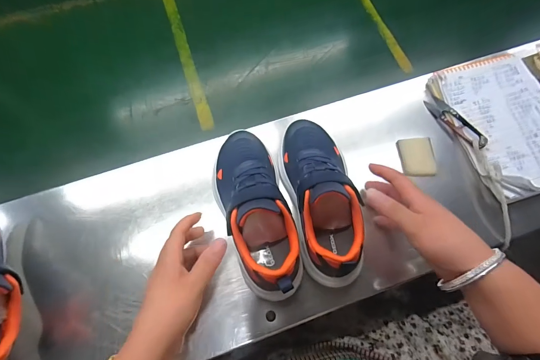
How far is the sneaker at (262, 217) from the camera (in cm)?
35.4
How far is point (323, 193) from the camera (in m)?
0.321
